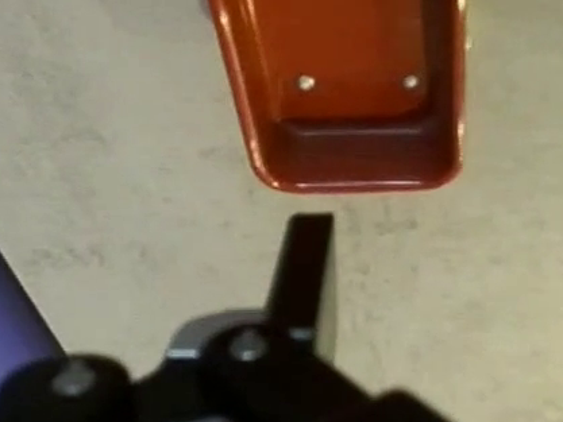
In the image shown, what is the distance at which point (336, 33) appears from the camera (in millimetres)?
217

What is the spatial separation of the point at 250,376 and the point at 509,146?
0.179 metres

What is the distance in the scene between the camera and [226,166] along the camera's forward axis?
0.295m

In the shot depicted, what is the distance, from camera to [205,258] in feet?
1.092

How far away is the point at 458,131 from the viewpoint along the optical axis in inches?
8.44

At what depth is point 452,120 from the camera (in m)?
0.215

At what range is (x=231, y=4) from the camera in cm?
19.6

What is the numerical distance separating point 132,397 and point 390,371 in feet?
0.900

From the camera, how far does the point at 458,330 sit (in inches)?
13.97

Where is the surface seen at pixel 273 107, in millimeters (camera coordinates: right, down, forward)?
(-2, -25, 234)

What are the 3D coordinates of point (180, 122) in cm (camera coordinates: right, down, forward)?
(-2.8, -2.5, 28.1)

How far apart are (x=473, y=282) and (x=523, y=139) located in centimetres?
7.3

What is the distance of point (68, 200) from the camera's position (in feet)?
1.036

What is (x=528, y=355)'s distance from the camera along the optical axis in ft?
1.194

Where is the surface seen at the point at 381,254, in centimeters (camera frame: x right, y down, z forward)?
(3.3, 1.4, 32.2)

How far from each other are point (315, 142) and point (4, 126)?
0.328 ft

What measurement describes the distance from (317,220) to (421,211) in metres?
0.152
